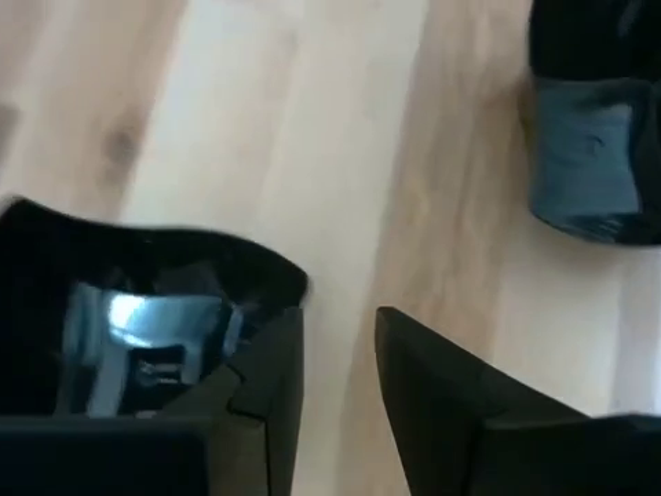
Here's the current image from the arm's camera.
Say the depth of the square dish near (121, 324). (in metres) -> 0.134 metres.
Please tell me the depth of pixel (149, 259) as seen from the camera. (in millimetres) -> 139 millimetres.
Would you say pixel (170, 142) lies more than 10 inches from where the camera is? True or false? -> False.
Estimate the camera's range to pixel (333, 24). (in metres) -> 0.169 metres.
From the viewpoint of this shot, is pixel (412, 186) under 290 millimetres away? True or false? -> True.
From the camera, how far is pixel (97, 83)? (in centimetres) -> 15.3 centimetres.
